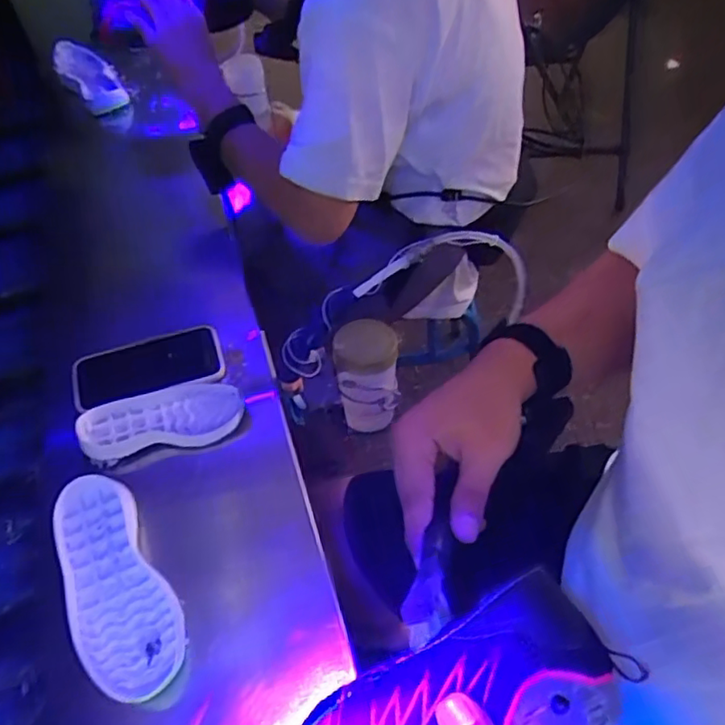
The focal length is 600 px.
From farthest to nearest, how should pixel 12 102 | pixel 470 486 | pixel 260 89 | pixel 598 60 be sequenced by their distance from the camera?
1. pixel 598 60
2. pixel 260 89
3. pixel 12 102
4. pixel 470 486

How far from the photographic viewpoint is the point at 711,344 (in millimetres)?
310

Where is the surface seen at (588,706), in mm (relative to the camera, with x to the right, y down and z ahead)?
(108, 164, 284)

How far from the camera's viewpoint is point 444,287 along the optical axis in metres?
0.936

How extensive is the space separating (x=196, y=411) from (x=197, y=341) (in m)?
0.099

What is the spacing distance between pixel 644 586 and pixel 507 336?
19.2cm

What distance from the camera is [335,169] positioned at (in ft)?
2.197

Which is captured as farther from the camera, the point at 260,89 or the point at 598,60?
the point at 598,60

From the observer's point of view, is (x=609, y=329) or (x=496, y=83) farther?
(x=496, y=83)

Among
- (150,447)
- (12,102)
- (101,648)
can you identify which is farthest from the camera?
(12,102)

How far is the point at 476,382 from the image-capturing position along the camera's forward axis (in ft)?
1.387

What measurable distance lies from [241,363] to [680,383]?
45.3 centimetres

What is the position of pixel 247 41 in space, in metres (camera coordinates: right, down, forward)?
(-0.208, -0.582, 1.105)

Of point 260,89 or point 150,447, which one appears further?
point 260,89

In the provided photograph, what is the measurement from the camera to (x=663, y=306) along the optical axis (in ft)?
1.124

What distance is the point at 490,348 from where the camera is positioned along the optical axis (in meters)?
0.446

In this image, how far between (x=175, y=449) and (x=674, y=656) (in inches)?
18.25

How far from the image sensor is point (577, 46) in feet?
5.282

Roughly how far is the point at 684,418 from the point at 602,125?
175.0 centimetres

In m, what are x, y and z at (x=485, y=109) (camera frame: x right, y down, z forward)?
(0.144, -0.296, 0.708)

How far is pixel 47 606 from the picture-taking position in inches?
22.04

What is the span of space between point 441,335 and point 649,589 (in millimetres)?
700

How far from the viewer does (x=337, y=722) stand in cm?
29.2
